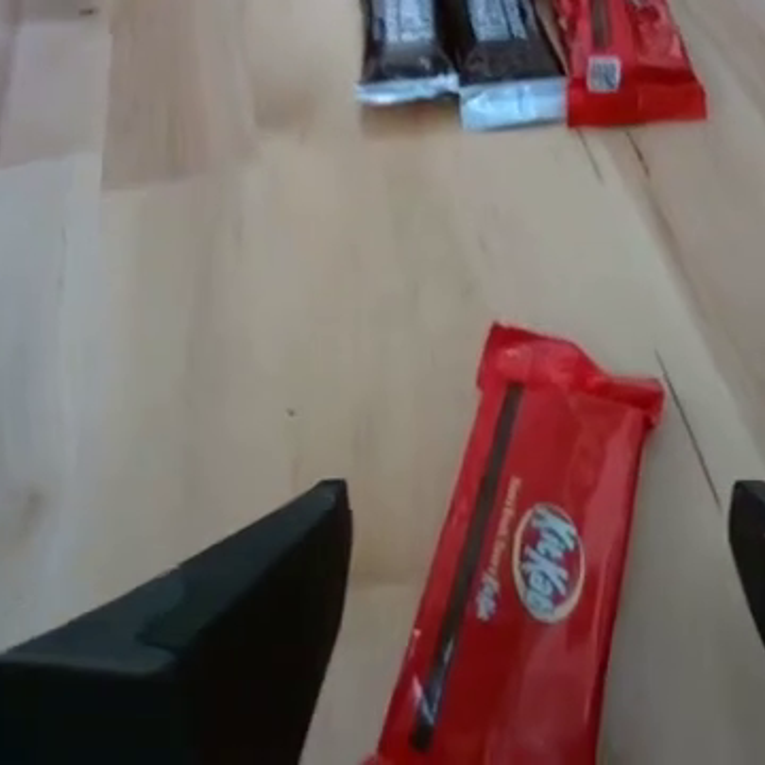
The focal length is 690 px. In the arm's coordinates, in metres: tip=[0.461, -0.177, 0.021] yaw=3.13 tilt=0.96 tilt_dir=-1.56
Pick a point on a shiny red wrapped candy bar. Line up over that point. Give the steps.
Shiny red wrapped candy bar: at (530, 555)
Going straight down, the gripper lands at: (544, 529)
Gap right in the picture ≈ -0.003 m
Gap up in the picture ≈ -0.005 m
Picture right, in the arm's axes = (cos(yaw), sin(yaw)) = (cos(3.13), sin(3.13)) = (-1.000, 0.012)
Picture up, in the arm's axes = (-sin(yaw), cos(yaw)) = (-0.012, -1.000)
Move = gap right · picture right + gap up · picture up = -0.003 · (-1.000, 0.012) + (-0.005) · (-0.012, -1.000) = (0.003, 0.005) m
Goal = tip + move = (0.461, -0.177) + (0.003, 0.005) = (0.464, -0.172) m
Length of the move = √(0.003² + 0.005²) = 0.006 m
Lined up to begin with (within 0.02 m)? 0.006 < 0.02, so yes
